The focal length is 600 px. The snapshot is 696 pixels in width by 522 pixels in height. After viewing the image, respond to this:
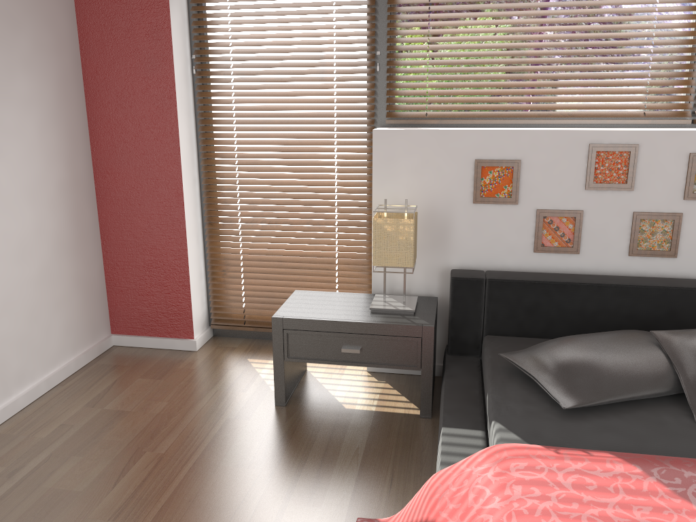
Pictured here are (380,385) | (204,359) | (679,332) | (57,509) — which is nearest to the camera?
(57,509)

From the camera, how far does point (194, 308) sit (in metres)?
3.31

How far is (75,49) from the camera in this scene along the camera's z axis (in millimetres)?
2997

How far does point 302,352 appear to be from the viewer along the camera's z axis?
2633mm

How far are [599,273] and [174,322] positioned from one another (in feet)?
7.22

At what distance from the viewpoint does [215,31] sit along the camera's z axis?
3.05 meters

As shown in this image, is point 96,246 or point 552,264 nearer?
point 552,264

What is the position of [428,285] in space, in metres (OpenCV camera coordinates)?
(0.39, 0.12, 2.91)

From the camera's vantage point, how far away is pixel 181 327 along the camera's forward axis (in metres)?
3.32

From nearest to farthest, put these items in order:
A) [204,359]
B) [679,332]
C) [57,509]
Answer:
1. [57,509]
2. [679,332]
3. [204,359]

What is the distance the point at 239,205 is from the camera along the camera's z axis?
3.29 m

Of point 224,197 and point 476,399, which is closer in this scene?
point 476,399

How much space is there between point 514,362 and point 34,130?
2312 mm

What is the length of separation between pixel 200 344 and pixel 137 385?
1.64 ft

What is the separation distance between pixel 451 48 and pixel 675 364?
1.70 meters

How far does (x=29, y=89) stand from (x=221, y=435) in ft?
5.73

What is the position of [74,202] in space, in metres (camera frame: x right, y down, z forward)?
(-1.38, -0.29, 3.04)

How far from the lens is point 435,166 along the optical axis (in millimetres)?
2762

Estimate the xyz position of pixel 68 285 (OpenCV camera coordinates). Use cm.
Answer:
(-140, 12, 301)

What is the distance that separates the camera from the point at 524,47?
282 centimetres

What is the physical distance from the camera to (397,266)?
2.60 meters

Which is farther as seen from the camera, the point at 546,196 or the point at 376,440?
the point at 546,196

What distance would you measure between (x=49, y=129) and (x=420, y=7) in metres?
1.84
